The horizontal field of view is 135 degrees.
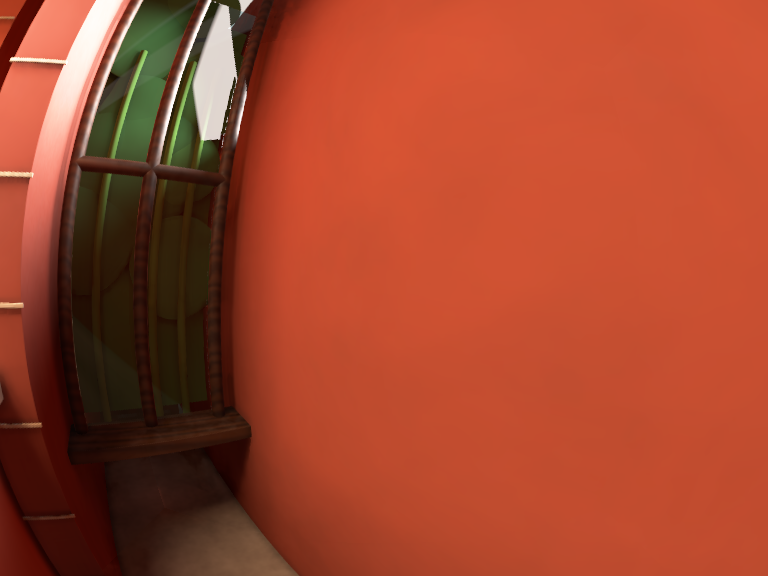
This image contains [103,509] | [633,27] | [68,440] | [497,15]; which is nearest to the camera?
[633,27]

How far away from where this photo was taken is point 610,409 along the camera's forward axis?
31.5cm

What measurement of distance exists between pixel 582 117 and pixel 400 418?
56.5 cm

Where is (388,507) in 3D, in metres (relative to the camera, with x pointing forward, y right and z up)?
(0.574, 0.009, -0.459)

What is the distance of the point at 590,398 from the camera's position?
33.6 centimetres

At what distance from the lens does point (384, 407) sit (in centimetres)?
58.5

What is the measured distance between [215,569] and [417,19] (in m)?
1.873

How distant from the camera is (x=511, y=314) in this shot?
16.53 inches

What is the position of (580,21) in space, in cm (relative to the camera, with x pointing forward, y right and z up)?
(30.8, 29.6, 40.1)

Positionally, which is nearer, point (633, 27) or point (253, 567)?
point (633, 27)

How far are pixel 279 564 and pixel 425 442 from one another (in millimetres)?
1085

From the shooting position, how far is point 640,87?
27.0 centimetres

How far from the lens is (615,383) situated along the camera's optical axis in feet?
1.032

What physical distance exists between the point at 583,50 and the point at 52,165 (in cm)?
120.6

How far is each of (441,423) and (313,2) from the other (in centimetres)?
136.9

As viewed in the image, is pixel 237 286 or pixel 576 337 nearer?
pixel 576 337

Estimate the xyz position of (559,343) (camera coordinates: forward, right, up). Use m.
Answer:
(0.371, 0.225, -0.071)

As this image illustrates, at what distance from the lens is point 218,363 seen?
107.1 centimetres

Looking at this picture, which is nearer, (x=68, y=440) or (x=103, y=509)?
(x=68, y=440)

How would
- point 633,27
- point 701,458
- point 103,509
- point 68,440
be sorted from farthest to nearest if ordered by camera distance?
point 103,509 > point 68,440 > point 633,27 > point 701,458

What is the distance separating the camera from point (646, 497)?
0.258 m

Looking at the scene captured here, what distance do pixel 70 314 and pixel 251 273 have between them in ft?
2.141

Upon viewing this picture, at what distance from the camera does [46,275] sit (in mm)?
580
